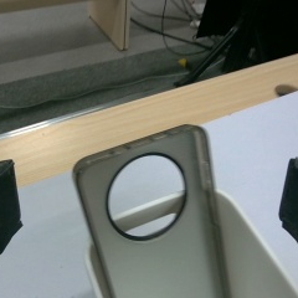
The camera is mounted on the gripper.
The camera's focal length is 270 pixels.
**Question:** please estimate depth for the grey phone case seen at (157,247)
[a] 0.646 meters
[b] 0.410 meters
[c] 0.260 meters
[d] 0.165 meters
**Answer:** [d]

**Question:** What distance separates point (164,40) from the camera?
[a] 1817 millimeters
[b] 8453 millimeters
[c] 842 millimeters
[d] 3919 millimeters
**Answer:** [a]

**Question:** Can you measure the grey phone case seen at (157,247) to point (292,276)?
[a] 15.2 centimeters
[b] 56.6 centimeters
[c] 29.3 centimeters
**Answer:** [a]

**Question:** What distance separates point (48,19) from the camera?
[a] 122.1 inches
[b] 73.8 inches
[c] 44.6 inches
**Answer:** [b]

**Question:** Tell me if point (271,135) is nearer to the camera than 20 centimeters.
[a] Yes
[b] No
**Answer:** [b]

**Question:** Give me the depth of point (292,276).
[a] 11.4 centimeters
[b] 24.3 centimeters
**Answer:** [b]

